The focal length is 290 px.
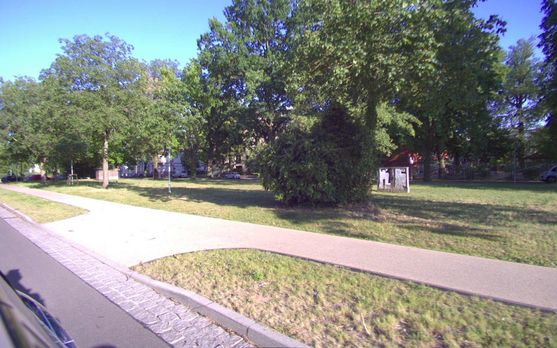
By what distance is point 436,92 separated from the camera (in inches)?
225

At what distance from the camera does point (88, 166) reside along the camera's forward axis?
199ft

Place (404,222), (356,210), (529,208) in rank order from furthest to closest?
1. (529,208)
2. (356,210)
3. (404,222)

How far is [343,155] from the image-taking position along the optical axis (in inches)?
346

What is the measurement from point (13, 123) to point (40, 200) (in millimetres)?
20920

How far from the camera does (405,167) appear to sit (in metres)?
14.8

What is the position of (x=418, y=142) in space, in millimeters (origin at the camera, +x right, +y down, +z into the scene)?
(12945, -2649, 25983)

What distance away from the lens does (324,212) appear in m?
8.37

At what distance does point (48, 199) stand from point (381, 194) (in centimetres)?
1848

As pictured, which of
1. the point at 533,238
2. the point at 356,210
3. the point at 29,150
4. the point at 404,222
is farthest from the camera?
the point at 29,150

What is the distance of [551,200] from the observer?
404 inches

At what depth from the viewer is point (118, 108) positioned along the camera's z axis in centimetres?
1991

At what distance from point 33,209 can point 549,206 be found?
64.4ft

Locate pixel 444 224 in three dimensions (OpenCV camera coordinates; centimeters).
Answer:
(378, 111, 642)

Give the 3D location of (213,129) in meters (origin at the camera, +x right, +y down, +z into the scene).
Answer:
(-9.89, -6.91, 47.62)

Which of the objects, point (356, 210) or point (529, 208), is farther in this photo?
point (529, 208)

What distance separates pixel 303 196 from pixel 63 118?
61.3ft

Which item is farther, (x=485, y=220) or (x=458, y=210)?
(x=458, y=210)

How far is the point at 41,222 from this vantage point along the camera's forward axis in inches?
377

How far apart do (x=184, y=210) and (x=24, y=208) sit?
26.9ft

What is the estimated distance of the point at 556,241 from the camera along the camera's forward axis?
16.1 ft

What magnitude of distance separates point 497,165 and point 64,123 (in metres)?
67.4
